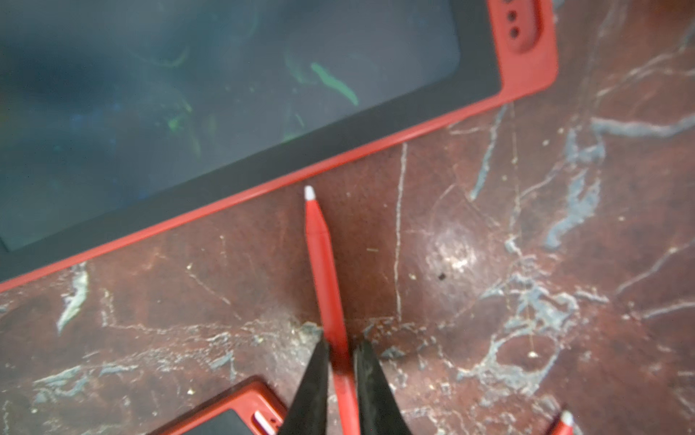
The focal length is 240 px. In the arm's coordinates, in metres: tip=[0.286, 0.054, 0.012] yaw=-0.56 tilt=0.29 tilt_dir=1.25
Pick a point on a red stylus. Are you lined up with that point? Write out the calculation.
Red stylus: pixel (320, 256)
Where the gripper would land: (343, 353)
Offset right in the image ~ -0.008 m
Offset up in the image ~ 0.037 m
Image right, in the arm's axes = (cos(yaw), sin(yaw)) = (cos(-0.56), sin(-0.56)) = (0.847, -0.531)
Image up, in the arm's axes = (-sin(yaw), cos(yaw)) = (0.531, 0.847)
Move = offset right * image right + offset up * image up = -0.008 * (0.847, -0.531) + 0.037 * (0.531, 0.847) = (0.013, 0.036) m
Goal = tip + move = (0.286, 0.054) + (0.013, 0.036) = (0.299, 0.090) m
Length of the move = sqrt(0.013**2 + 0.036**2) = 0.038 m
Lined up (within 0.02 m)? 0.038 >= 0.02, so no
